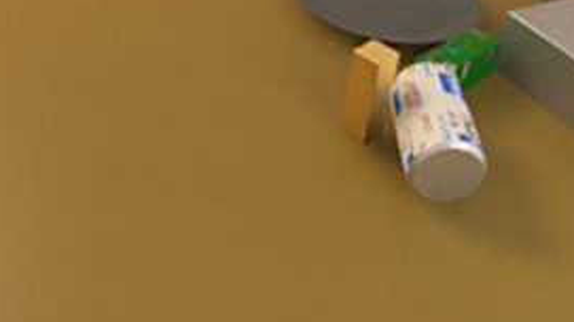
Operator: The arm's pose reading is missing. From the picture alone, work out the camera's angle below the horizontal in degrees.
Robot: 40 degrees
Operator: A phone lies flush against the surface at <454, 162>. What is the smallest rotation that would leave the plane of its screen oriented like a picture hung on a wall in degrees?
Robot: 0 degrees
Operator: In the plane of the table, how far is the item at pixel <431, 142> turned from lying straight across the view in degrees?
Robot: 89 degrees
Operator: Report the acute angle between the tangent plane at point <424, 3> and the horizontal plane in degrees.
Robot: 0 degrees
